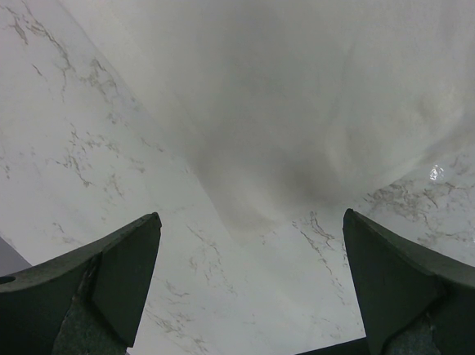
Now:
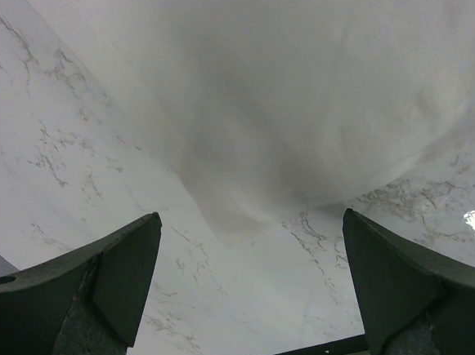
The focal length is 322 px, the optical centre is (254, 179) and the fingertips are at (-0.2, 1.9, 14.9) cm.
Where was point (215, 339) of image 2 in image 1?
[223, 342]
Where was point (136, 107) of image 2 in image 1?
[161, 111]
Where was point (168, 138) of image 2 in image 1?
[189, 139]
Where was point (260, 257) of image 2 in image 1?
[270, 256]
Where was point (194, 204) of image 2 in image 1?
[210, 203]
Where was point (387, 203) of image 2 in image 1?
[392, 203]
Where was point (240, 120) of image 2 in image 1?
[255, 122]
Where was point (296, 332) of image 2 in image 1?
[303, 334]
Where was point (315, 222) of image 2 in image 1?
[324, 221]
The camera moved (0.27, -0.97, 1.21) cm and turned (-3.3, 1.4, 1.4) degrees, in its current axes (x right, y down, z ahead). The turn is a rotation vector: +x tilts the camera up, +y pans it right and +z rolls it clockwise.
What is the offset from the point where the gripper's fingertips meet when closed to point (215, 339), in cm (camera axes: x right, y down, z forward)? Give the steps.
In image 1: (223, 342)
Lens distortion: small
Without the rotation = (223, 342) rotated by (3.3, -1.4, -1.4) degrees = (220, 320)
Parallax in y = 320 - 339 = -19 px
Pixels from centre = 320 - 179 = 141 px
Depth = (focal length * move down - pixels from centre * move ahead) / parallax = (322 * (-0.97) - 141 * 1.21) / (-19) = (-312.34 - 170.61) / (-19) = -482.95 / (-19) = 25.4 cm
Right of the camera: about -3.1 cm
Down from the camera: about 12.8 cm
Offset = (right, down, depth) - fingertips = (-3.1, 12.8, 25.4) - (-0.2, 1.9, 14.9) = (-2.9, 10.9, 10.5) cm
Would the fingertips close on that exact spot? no
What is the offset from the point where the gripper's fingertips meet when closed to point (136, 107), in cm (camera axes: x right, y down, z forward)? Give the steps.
In image 1: (161, 111)
Lens distortion: small
Without the rotation = (161, 111) rotated by (3.3, -1.4, -1.4) degrees = (149, 93)
Parallax in y = 93 - 107 = -14 px
Pixels from centre = 93 - 179 = -86 px
Depth = (focal length * move down - pixels from centre * move ahead) / parallax = (322 * (-0.97) - (-86) * 1.21) / (-14) = (-312.34 - (-104.06)) / (-14) = -208.28 / (-14) = 14.9 cm
Right of the camera = (x - centre x) * depth / focal length = (136 - 254) * 14.9 / 322 = -5.5 cm
Down from the camera = (y - centre y) * depth / focal length = (107 - 179) * 14.9 / 322 = -3.3 cm
Offset = (right, down, depth) - fingertips = (-5.5, -3.3, 14.9) - (-0.2, 1.9, 14.9) = (-5.3, -5.2, 0.0) cm
Would the fingertips close on that exact spot? no
